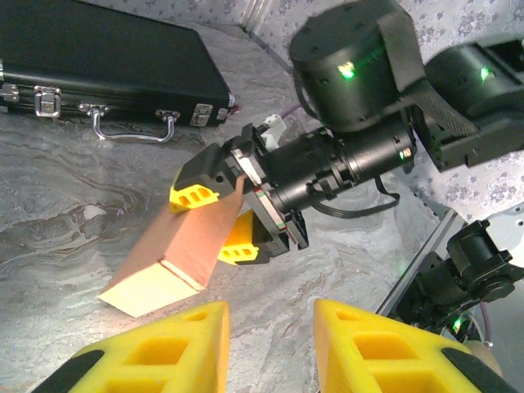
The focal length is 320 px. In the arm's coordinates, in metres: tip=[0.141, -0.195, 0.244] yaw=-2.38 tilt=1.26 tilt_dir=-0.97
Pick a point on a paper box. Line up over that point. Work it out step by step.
Paper box: pixel (184, 250)
Going straight down, the gripper lands: below the picture
Gap right in the picture ≈ -0.009 m
Gap up in the picture ≈ 0.102 m
Picture right, in the arm's axes = (cos(yaw), sin(yaw)) = (cos(-2.38), sin(-2.38)) = (-0.724, -0.690)
Picture up, in the arm's axes = (-sin(yaw), cos(yaw)) = (0.690, -0.724)
Move = gap right · picture right + gap up · picture up = -0.009 · (-0.724, -0.690) + 0.102 · (0.690, -0.724) = (0.077, -0.068) m
New position = tip + move = (0.141, -0.195) + (0.077, -0.068) = (0.218, -0.263) m
Length of the move = √(0.077² + (-0.068)²) = 0.103 m
Lined up to begin with (within 0.02 m)? 0.103 ≥ 0.02, so no
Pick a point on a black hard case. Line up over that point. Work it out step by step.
Black hard case: pixel (98, 57)
Going straight down, the gripper lands: below the picture
Gap right in the picture ≈ -0.165 m
Gap up in the picture ≈ 0.374 m
Picture right, in the arm's axes = (cos(yaw), sin(yaw)) = (cos(-2.38), sin(-2.38)) = (-0.724, -0.690)
Picture up, in the arm's axes = (-sin(yaw), cos(yaw)) = (0.690, -0.724)
Move = gap right · picture right + gap up · picture up = -0.165 · (-0.724, -0.690) + 0.374 · (0.690, -0.724) = (0.378, -0.157) m
New position = tip + move = (0.141, -0.195) + (0.378, -0.157) = (0.519, -0.352) m
Length of the move = √(0.378² + (-0.157)²) = 0.409 m
Lined up to begin with (within 0.02 m)? 0.409 ≥ 0.02, so no
